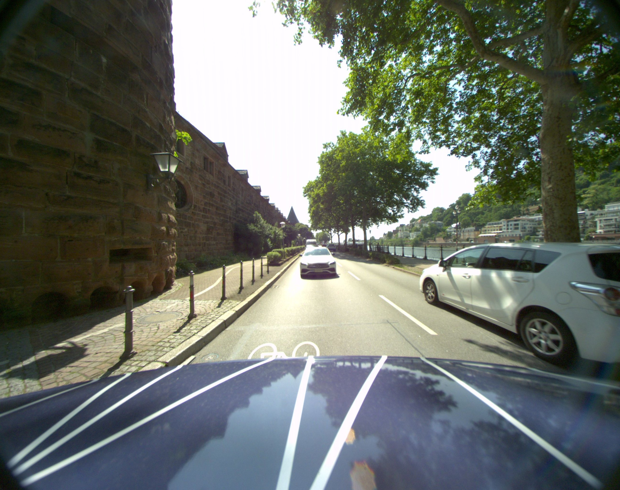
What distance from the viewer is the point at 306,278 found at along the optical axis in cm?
1109

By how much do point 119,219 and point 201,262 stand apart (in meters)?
8.86

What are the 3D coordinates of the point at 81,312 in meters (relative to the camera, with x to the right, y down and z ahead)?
(-4.44, 1.26, 4.21)

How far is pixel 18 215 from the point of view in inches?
141

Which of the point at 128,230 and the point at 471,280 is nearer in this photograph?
the point at 471,280

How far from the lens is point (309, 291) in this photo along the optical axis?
8285mm

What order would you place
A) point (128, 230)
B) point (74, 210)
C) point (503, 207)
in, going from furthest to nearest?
1. point (503, 207)
2. point (128, 230)
3. point (74, 210)

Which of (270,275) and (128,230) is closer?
(128,230)

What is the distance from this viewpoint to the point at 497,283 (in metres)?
3.87

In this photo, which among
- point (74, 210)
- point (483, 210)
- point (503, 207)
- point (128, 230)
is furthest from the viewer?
point (483, 210)

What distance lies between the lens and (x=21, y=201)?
362cm

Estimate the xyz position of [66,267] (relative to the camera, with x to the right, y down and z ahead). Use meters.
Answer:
(-4.55, 0.37, 4.05)

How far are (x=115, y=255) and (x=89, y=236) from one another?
0.62 metres

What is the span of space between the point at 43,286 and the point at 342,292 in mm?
7267

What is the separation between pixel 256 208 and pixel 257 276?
21.6 meters

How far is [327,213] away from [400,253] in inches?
1335

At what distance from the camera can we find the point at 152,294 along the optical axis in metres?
6.07

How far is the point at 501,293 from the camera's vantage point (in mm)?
3480

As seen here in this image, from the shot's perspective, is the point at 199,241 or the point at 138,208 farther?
the point at 199,241

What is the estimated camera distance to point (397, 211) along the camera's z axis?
35.6 m

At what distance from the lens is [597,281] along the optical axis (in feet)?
7.84

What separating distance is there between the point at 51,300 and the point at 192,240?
1043 centimetres

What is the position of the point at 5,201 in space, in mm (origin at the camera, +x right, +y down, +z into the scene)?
(-4893, -738, 3485)
